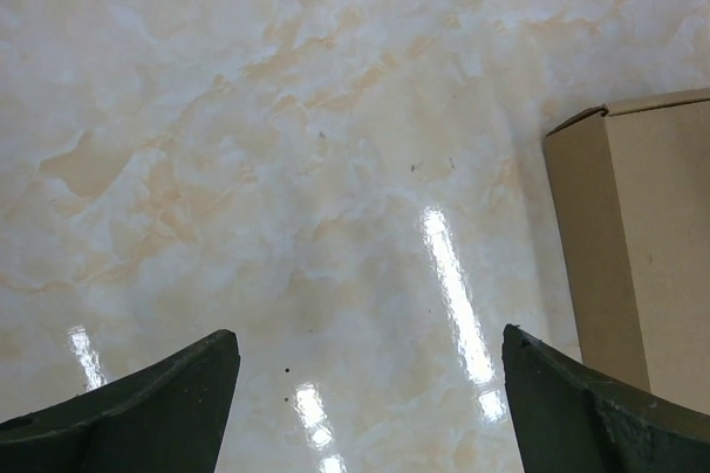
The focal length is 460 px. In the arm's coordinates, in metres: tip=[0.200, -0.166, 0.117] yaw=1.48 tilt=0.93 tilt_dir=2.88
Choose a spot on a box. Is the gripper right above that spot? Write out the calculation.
Box: at (641, 169)
Where the gripper would land: (327, 324)
Error right in the picture ≈ 0.153 m
Error up in the picture ≈ 0.079 m
Picture right, in the arm's axes = (cos(yaw), sin(yaw)) = (cos(1.48), sin(1.48)) = (0.091, 0.996)
Picture up, in the arm's axes = (-sin(yaw), cos(yaw)) = (-0.996, 0.091)
Move = error right × picture right + error up × picture up = 0.153 × (0.091, 0.996) + 0.079 × (-0.996, 0.091) = (-0.065, 0.160) m
New position = tip + move = (0.200, -0.166) + (-0.065, 0.160) = (0.135, -0.006) m
Distance to move = √((-0.065)² + 0.160²) = 0.173 m
Lined up (within 0.02 m)? 0.173 ≥ 0.02, so no
